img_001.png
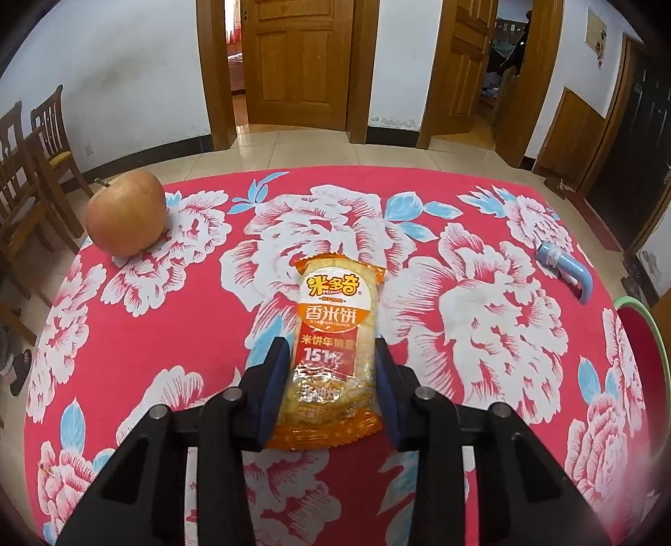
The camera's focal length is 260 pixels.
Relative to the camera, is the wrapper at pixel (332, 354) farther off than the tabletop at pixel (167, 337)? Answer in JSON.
{"answer": false}
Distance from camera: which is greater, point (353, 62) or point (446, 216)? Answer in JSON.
{"answer": "point (353, 62)"}
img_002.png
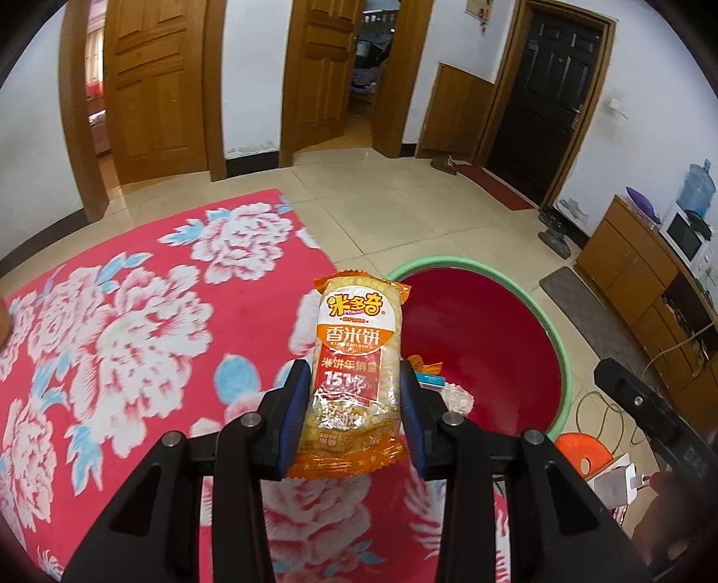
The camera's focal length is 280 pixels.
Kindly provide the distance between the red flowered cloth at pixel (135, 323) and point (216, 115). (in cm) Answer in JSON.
{"answer_cm": 154}
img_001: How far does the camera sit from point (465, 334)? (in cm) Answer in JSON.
{"answer_cm": 14}
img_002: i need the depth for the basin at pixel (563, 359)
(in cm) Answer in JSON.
{"answer_cm": 24}
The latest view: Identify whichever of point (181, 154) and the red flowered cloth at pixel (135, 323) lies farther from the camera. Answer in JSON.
{"answer": "point (181, 154)"}
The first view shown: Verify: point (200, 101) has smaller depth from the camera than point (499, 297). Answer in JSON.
{"answer": false}
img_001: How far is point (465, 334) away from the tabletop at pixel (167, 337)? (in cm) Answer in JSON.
{"answer_cm": 17}
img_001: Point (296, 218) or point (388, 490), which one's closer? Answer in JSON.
{"answer": "point (388, 490)"}
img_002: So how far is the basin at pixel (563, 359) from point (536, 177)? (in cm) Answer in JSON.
{"answer_cm": 246}
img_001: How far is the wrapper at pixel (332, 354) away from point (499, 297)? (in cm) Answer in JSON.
{"answer_cm": 13}
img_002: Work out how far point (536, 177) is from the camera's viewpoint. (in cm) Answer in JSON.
{"answer_cm": 192}
